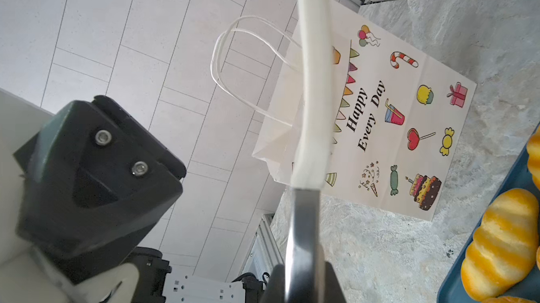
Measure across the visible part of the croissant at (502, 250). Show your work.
True size ~ 12.8 cm
Edge pixels: (481, 300), (529, 191)
Size in the image = sqrt((529 - 481)**2 + (300 - 191)**2) = 119 px
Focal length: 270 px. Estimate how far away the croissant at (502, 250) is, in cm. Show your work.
Distance = focal length * true size / size in the image = 270 * 12.8 / 119 = 29.0 cm
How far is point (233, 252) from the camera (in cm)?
97.4
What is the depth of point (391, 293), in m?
0.439
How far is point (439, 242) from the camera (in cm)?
39.5
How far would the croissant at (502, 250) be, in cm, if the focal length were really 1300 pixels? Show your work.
Distance = focal length * true size / size in the image = 1300 * 12.8 / 119 = 139.8 cm
